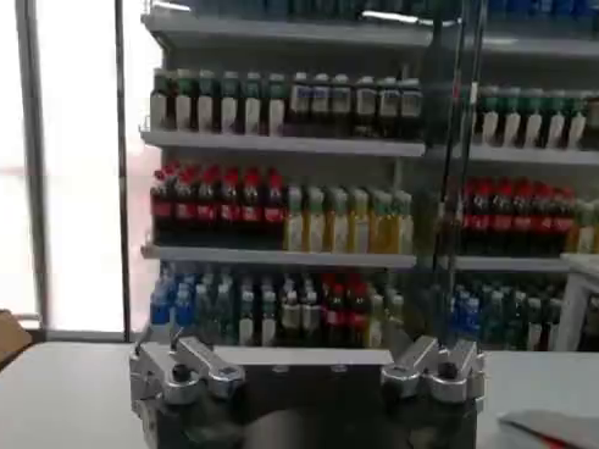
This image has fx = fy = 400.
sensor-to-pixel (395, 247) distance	1.3 metres
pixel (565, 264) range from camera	1.2 metres
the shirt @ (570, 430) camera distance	0.4 metres
